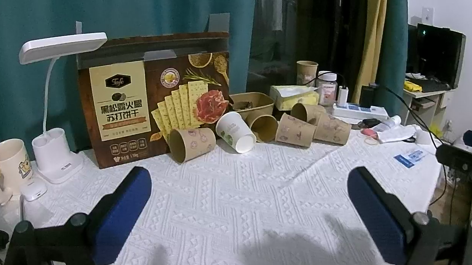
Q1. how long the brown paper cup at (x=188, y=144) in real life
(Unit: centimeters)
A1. Approximately 10.4 centimeters.

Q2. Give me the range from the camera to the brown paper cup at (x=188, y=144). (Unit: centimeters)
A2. Approximately 45.8 centimeters.

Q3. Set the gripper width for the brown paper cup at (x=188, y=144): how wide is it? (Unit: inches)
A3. Approximately 2.5 inches.

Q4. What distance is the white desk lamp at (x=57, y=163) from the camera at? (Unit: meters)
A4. Approximately 0.365 meters.

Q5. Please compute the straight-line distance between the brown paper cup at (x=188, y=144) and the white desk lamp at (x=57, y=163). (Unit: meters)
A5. Approximately 0.308 meters.

